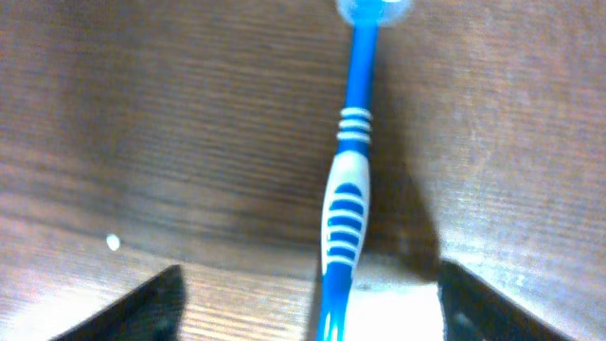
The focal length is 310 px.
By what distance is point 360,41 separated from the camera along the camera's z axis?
0.094 m

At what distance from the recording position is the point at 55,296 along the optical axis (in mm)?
117

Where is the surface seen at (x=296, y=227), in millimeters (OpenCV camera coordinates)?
(-1, 20, 104)

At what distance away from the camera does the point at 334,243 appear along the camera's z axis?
0.093 metres

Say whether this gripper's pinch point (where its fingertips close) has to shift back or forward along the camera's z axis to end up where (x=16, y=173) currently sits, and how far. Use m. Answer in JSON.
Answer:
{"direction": "forward", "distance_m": 0.017}

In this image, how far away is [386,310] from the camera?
0.105 m

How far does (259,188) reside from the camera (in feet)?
0.341

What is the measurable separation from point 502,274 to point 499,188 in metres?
0.028

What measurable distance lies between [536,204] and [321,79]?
0.257 feet

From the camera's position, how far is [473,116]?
0.095 meters

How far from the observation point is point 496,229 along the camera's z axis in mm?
98

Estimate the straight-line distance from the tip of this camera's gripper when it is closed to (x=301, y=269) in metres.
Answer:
0.011

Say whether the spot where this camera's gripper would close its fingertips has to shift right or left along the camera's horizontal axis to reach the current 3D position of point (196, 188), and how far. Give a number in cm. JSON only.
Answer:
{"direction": "left", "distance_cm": 3.6}

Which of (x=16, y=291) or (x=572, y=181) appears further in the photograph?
(x=16, y=291)

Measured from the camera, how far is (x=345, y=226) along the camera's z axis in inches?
3.62

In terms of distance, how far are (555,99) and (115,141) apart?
143mm

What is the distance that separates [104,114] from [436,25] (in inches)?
4.46

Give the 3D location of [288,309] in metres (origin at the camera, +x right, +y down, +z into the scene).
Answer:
(-0.004, 0.049, 0.108)

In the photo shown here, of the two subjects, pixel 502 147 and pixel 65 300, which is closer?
pixel 502 147

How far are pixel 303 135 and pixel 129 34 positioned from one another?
68 mm

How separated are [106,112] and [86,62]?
18mm

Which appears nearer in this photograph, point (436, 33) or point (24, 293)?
point (436, 33)

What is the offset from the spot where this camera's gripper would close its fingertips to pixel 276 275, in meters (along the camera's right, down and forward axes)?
(-0.008, 0.002, 0.012)

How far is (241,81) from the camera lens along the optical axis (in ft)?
0.330

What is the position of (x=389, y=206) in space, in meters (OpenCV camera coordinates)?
(0.029, 0.012, 0.100)
